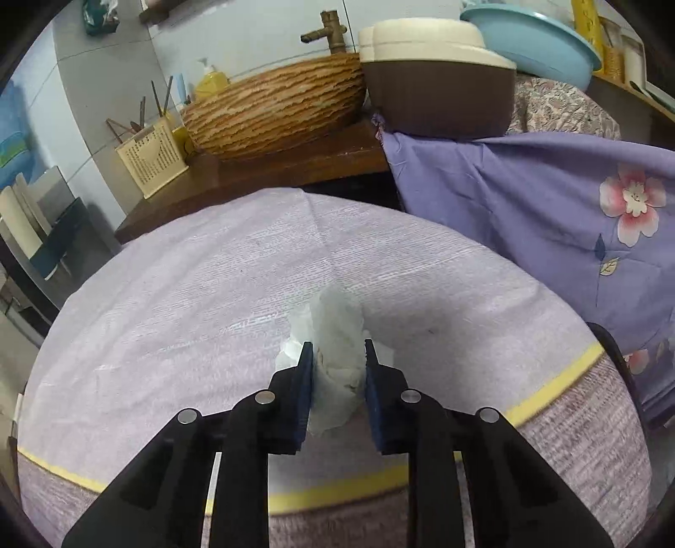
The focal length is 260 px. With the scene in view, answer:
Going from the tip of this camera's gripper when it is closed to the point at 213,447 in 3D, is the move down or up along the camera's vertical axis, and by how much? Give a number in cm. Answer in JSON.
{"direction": "down", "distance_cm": 1.8}

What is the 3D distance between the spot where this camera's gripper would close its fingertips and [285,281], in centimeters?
7.6

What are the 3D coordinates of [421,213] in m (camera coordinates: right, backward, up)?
(0.120, -0.355, 0.100)

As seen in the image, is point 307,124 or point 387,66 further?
point 307,124

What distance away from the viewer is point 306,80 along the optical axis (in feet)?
0.930

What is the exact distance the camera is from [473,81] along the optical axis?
0.213m

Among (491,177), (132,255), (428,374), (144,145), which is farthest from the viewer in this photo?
(144,145)

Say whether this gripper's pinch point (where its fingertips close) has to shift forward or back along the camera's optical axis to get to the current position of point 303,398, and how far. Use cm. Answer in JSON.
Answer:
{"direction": "back", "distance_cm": 4.4}

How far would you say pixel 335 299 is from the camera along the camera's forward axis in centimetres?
13.3

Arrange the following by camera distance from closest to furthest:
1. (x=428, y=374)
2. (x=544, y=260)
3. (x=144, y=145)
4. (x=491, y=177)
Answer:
(x=428, y=374)
(x=491, y=177)
(x=544, y=260)
(x=144, y=145)

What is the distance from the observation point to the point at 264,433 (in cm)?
6.4

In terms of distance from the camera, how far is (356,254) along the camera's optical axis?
0.190 m

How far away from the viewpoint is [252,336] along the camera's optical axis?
0.160 metres

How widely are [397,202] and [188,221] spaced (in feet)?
0.962

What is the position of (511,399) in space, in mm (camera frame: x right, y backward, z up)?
(92, -105, -62)

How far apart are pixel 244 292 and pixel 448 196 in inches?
12.10

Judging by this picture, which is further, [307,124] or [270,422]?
[307,124]

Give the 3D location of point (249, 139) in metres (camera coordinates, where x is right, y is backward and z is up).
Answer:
(-0.140, -0.343, 0.224)

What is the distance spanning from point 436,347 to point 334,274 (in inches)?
3.37

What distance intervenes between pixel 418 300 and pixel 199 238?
9.02 inches

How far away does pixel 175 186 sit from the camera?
1.442 feet

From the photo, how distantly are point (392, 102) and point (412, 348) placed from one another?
0.320 metres

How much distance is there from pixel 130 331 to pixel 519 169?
51.0 cm

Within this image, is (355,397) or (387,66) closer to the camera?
(355,397)

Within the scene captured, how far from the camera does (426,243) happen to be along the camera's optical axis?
186mm

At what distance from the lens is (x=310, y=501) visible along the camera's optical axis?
0.092m

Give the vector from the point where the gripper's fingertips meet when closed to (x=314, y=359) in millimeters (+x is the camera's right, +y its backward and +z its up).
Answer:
(-11, 14, -1)
